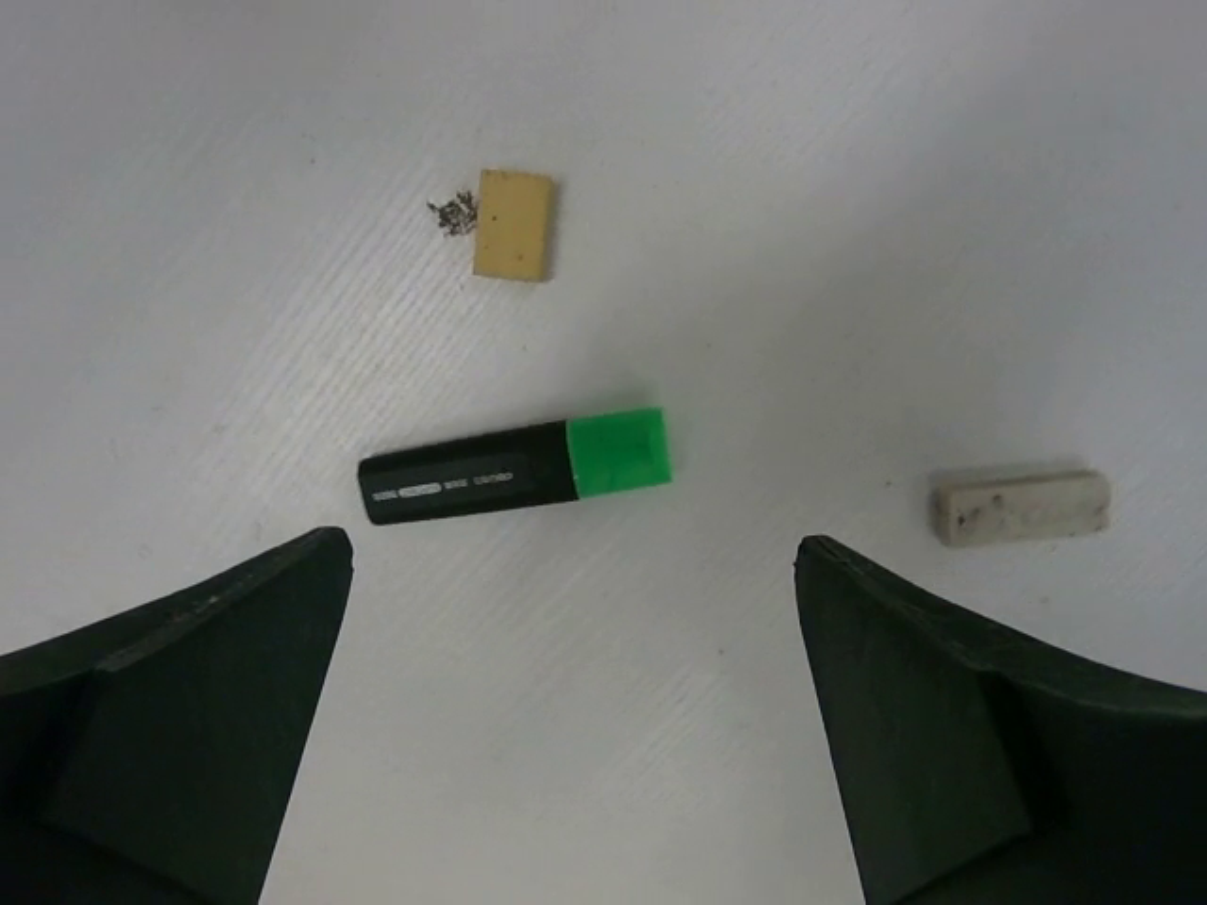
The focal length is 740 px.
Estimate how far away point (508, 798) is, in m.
0.286
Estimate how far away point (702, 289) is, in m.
0.242
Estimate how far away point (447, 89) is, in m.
0.229
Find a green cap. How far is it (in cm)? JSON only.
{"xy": [617, 451], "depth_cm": 23.9}
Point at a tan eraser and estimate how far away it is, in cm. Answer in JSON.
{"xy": [513, 198], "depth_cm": 22.5}
